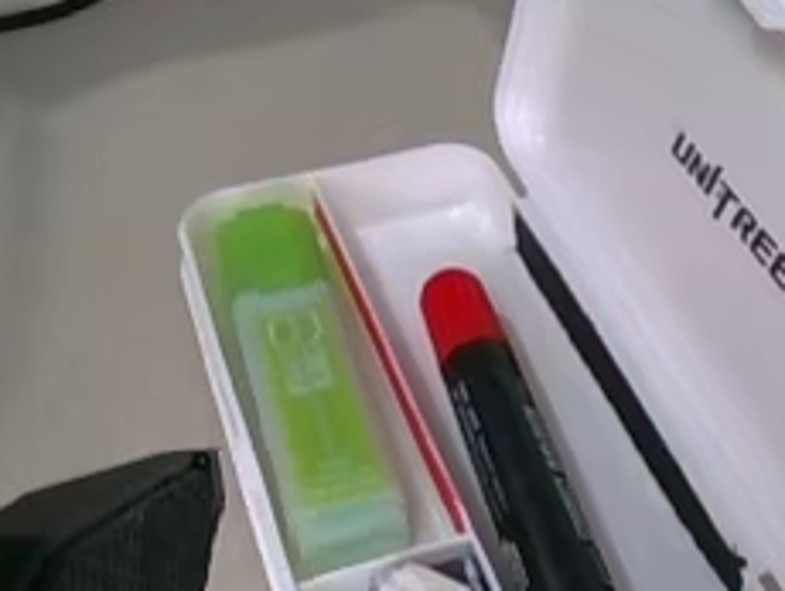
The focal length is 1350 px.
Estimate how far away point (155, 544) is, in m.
0.089
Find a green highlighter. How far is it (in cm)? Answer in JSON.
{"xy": [339, 500], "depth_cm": 27.2}
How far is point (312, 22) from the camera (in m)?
0.435
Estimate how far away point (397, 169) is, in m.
0.356
